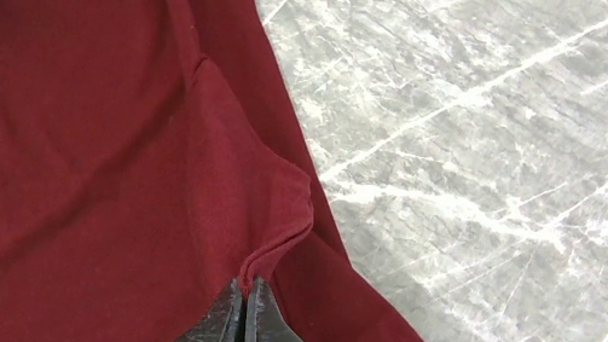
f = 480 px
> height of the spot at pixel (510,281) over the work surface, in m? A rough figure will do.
About 0.00 m.
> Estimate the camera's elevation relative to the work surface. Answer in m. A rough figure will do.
About 0.35 m.
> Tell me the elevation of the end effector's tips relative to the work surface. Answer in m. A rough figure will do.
About 0.20 m.
